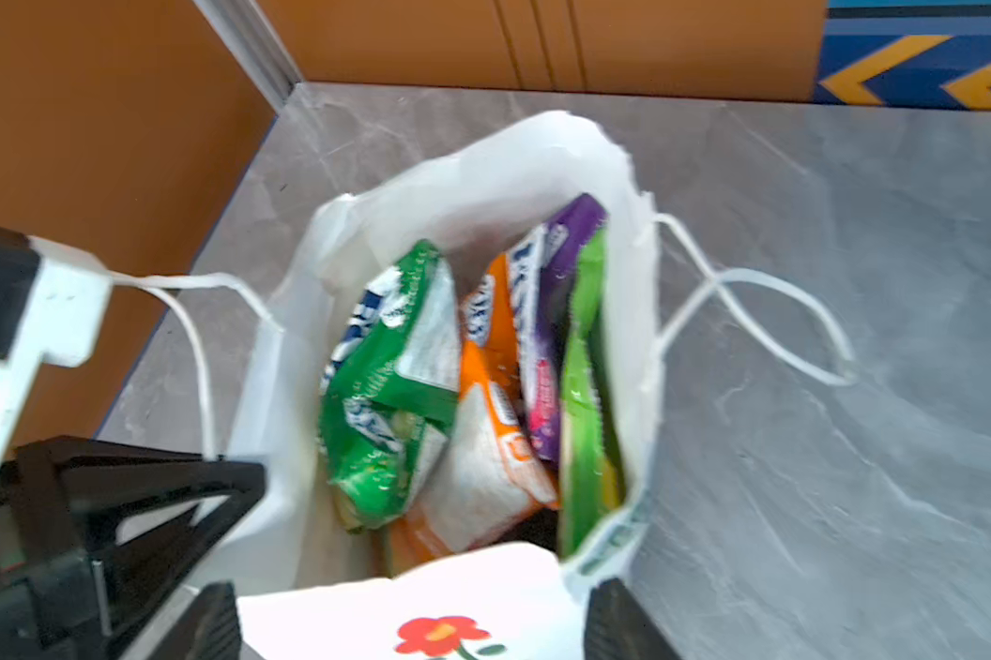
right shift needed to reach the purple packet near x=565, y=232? yes
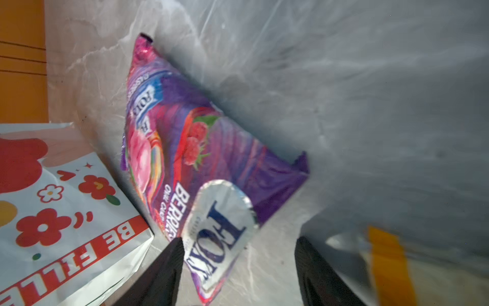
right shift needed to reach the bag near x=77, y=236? no
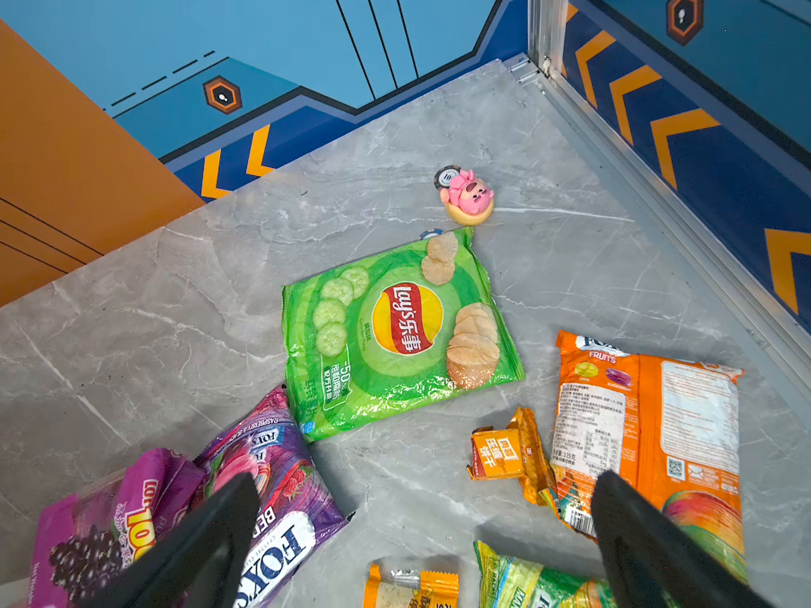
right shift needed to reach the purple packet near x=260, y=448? no
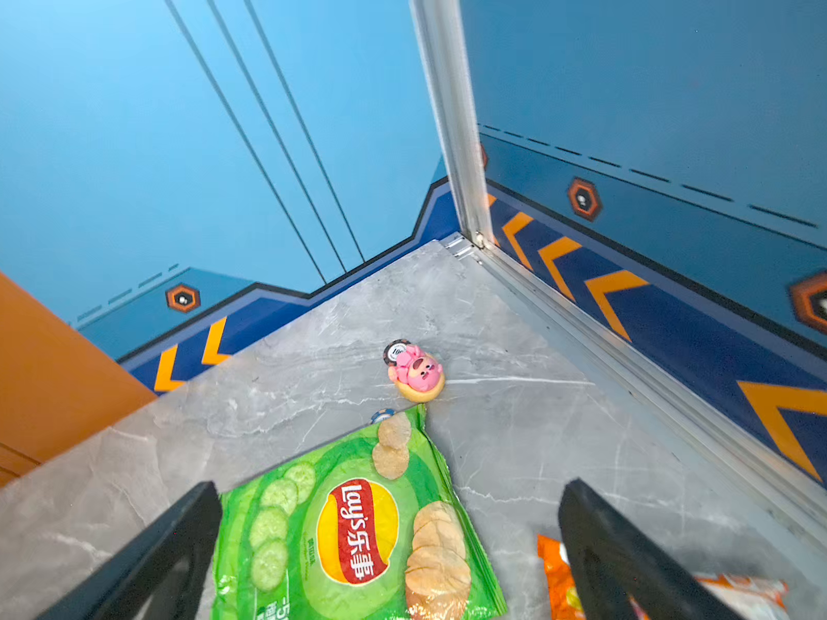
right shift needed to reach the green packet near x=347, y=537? no
